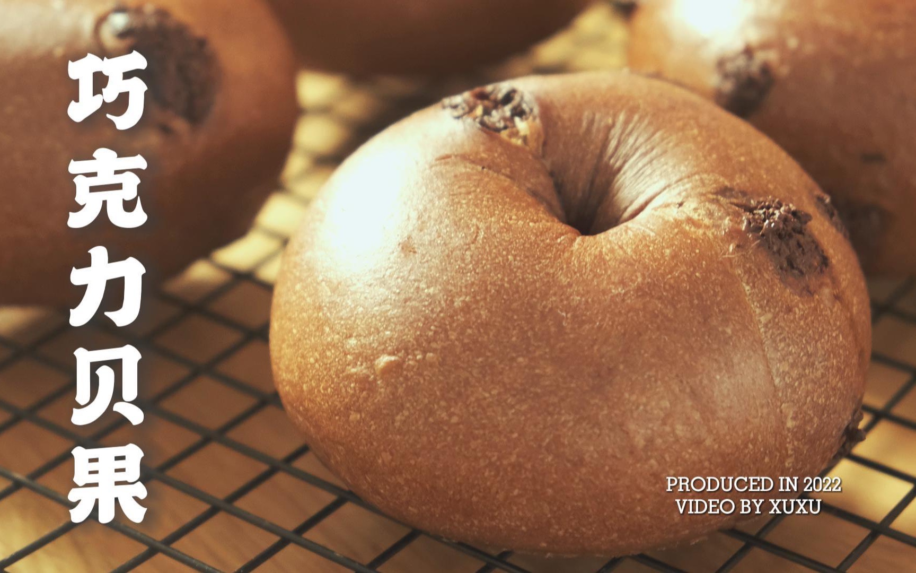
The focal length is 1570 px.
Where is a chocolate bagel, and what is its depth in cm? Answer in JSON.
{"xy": [568, 317], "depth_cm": 25.2}
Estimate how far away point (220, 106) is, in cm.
32.2
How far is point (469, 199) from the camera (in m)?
0.264
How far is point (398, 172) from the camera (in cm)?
27.2
